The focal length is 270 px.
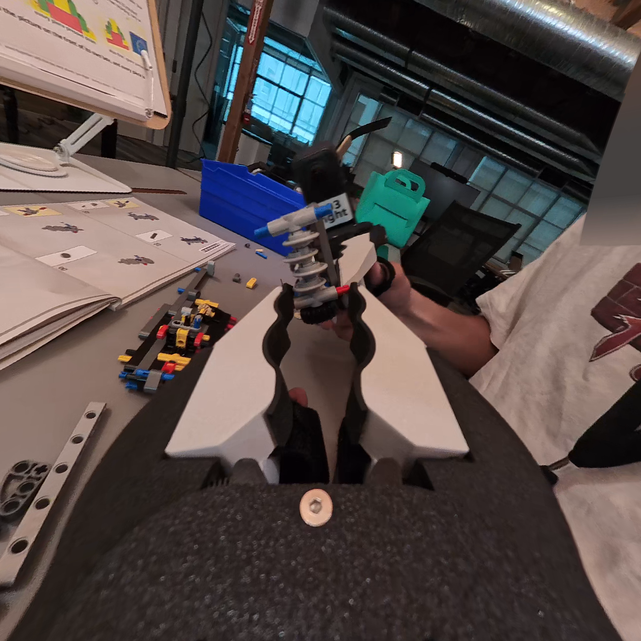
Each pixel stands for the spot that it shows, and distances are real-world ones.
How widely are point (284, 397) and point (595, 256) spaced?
34.4 cm

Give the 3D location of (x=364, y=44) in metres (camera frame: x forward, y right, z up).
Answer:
(4.356, 0.711, 4.463)

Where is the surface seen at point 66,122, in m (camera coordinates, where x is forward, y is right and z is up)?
(2.809, -2.655, 2.066)

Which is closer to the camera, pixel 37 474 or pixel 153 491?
pixel 153 491

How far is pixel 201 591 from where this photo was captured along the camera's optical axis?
40mm

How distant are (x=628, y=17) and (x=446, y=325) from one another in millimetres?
4412

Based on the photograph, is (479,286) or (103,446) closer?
(103,446)

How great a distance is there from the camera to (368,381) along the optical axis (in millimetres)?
82

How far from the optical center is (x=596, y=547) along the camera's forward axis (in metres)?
0.17

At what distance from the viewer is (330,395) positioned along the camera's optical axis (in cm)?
27.6

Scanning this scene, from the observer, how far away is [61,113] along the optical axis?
2.74 meters

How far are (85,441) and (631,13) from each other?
184.26 inches

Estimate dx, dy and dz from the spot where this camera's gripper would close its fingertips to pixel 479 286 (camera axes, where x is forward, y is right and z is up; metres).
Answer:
(3.734, 2.299, 0.480)

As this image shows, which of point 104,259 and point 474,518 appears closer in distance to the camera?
point 474,518

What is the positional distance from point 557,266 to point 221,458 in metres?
0.39

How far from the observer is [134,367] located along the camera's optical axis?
0.660 feet

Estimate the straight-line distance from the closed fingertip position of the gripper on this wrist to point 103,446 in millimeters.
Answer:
157

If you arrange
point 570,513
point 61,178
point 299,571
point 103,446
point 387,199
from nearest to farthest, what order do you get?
point 299,571
point 103,446
point 570,513
point 61,178
point 387,199

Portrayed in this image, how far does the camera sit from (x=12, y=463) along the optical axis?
13.7cm

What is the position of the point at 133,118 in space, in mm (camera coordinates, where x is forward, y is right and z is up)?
(422, -294, 317)

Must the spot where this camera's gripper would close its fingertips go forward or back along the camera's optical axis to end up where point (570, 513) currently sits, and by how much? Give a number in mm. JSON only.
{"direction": "forward", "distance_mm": 35}

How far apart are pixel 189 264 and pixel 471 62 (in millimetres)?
5457

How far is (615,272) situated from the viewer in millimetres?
236

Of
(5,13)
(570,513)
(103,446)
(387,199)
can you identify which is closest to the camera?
(103,446)

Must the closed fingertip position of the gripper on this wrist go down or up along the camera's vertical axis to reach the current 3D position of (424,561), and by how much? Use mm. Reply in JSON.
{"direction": "down", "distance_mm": 53}

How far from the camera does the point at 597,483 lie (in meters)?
0.18

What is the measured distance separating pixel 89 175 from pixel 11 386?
476mm
